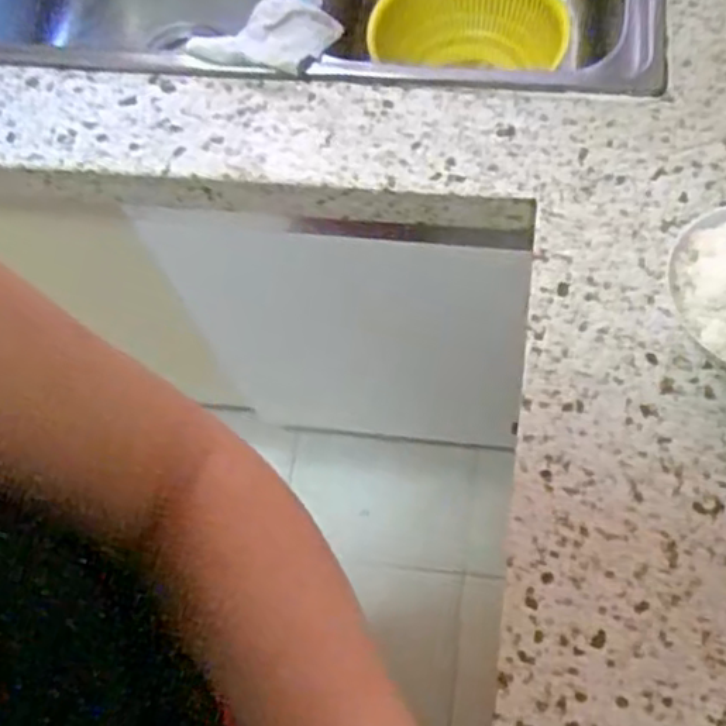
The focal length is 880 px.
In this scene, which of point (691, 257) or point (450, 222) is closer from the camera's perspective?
point (691, 257)

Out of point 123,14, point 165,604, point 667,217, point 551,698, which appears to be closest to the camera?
point 165,604

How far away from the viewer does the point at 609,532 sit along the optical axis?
0.594 meters

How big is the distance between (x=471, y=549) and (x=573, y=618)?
81.8cm

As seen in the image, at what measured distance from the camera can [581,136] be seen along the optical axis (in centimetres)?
72.1

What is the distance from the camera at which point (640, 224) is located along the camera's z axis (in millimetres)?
682

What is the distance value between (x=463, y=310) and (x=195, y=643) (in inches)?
27.04

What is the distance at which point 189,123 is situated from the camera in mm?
769

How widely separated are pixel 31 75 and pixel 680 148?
575 millimetres

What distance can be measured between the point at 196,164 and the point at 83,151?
10.3cm

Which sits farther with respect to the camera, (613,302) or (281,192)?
(281,192)

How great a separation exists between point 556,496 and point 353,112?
36.9cm

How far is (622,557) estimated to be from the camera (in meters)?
0.586

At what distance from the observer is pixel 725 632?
0.561 metres

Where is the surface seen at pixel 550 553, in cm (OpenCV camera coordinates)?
(12.8, 12.9, 59.4)

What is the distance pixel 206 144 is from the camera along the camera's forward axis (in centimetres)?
75.6

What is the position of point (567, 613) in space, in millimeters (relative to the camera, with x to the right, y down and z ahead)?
(135, 165, 577)

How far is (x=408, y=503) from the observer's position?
142.6 centimetres

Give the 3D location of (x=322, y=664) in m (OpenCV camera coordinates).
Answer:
(-0.015, 0.111, 0.329)

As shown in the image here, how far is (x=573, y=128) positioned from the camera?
2.377 feet

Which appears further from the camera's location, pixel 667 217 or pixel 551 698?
pixel 667 217

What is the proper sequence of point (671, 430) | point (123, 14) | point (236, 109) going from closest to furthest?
point (671, 430) < point (236, 109) < point (123, 14)

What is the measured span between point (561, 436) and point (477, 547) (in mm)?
796
